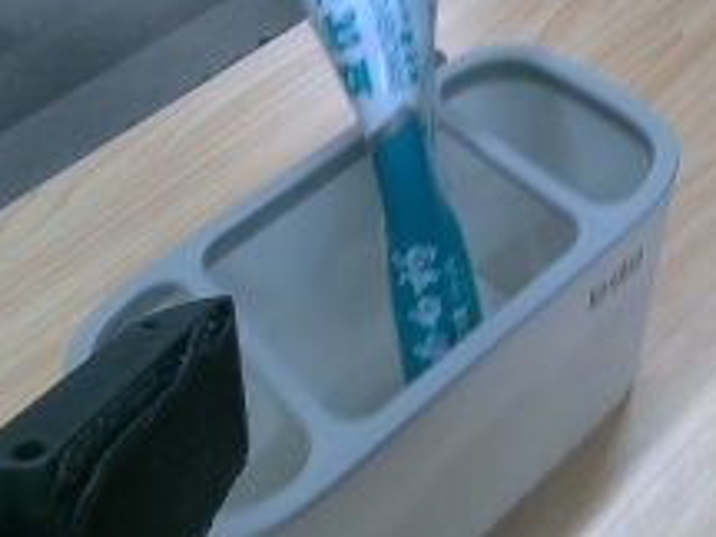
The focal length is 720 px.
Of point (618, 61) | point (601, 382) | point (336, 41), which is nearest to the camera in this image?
point (336, 41)

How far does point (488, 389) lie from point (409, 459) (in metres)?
0.024

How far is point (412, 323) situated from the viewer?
0.581 ft

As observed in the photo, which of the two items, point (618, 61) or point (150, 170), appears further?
point (150, 170)

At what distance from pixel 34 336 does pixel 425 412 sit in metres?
0.238

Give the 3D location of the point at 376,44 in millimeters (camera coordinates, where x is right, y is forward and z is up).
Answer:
(5, 156, 48)

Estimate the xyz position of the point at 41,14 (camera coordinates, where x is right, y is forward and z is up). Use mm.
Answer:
(-676, 1707, 552)

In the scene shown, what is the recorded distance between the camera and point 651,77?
348mm

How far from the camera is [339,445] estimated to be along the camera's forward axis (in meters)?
0.145

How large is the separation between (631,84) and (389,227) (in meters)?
0.234

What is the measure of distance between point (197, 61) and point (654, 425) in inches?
54.75

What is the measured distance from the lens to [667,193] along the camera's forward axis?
0.165 metres

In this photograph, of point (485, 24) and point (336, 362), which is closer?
point (336, 362)

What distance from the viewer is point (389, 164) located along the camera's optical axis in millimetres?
165

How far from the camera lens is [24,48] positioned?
1630 mm

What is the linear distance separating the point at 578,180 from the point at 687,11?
0.235 m

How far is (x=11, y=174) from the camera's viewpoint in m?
1.382

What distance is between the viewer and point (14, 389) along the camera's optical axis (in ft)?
1.046

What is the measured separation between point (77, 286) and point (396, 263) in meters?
0.218

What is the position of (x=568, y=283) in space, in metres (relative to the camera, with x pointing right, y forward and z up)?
(0.047, 0.155, -0.003)

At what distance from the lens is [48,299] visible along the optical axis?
34.6 centimetres

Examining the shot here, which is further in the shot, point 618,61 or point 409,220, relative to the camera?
point 618,61

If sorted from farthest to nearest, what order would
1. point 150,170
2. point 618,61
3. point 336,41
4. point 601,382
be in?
point 150,170 → point 618,61 → point 601,382 → point 336,41
